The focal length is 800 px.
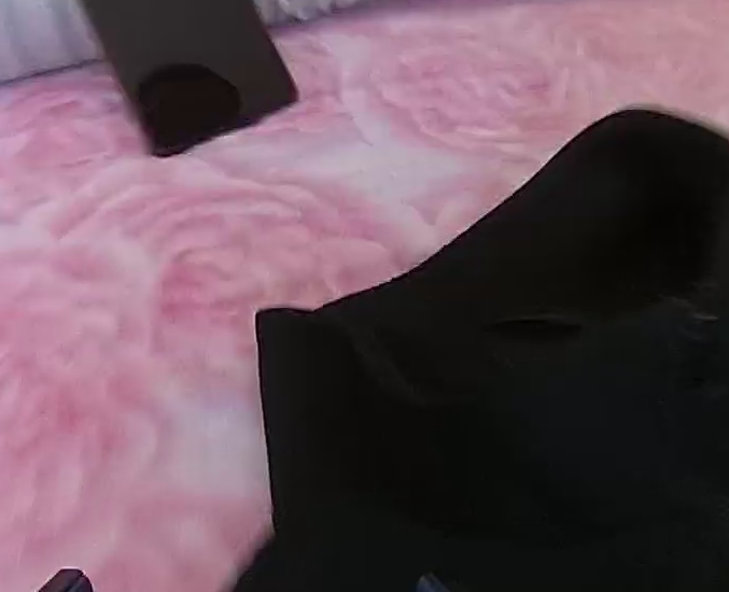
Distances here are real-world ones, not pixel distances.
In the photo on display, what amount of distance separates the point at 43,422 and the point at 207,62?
192 millimetres

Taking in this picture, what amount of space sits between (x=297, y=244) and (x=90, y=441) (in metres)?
0.112

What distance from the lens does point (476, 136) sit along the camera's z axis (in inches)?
14.30

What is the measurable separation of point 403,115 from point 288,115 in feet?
0.175

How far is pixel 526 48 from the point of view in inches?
16.14

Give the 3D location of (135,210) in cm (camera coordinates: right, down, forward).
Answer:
(-9.5, -3.8, 32.8)

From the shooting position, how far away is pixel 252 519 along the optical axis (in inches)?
9.43

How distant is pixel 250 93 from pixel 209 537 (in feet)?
0.715

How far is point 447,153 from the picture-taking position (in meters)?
0.353

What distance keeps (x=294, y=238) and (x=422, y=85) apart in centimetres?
12.0

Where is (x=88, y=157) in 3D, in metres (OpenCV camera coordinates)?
(-0.124, -0.066, 0.352)

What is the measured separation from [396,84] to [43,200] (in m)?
0.175

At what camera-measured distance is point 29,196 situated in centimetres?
33.6

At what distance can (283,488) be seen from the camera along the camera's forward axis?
23.6 cm

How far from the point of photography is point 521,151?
35.7 centimetres

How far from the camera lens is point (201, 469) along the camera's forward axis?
0.251 meters

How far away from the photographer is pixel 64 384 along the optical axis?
27.2cm

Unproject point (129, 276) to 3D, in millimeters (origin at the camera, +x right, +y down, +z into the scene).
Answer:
(-91, -9, 304)
